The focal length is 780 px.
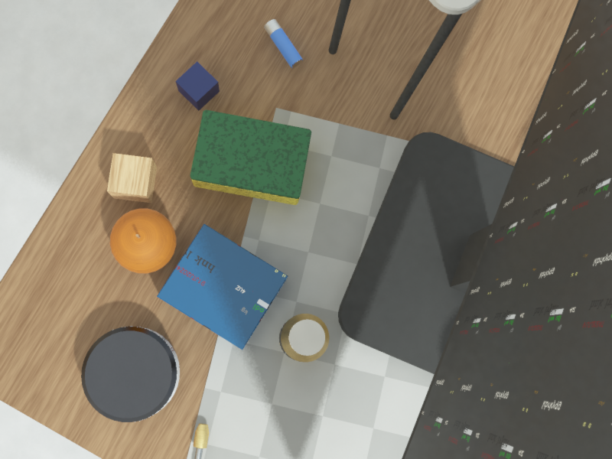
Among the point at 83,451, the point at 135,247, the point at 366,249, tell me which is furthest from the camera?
the point at 83,451

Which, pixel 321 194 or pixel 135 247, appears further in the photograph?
pixel 321 194

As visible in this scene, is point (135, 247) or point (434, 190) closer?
point (135, 247)

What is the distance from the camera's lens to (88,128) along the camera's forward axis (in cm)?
139.6

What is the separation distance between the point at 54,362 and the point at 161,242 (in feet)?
0.511

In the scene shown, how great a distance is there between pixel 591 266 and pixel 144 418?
0.444 m

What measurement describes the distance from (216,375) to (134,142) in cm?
24.0

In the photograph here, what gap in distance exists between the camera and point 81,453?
1.315 meters

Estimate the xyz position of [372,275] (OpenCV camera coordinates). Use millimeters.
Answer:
(64, 44, 747)

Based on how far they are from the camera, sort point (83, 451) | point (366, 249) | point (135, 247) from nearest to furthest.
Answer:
point (135, 247)
point (366, 249)
point (83, 451)

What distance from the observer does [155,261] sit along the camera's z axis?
0.703 meters

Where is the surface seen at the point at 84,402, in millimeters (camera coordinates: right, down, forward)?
(-206, 160, 724)

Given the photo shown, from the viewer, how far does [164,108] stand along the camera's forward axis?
0.770 metres

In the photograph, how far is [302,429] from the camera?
732 mm

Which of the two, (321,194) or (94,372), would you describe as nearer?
(94,372)

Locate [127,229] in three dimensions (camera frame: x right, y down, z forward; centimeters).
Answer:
(-16.0, 0.0, 69.7)

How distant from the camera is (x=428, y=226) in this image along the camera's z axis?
0.758 m

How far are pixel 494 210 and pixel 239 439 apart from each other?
1.080 feet

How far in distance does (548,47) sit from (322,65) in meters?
0.236

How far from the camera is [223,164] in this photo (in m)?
0.724

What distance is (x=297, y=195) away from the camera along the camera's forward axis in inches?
28.50

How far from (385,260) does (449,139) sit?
0.138 metres

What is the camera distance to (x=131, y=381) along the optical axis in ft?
2.283
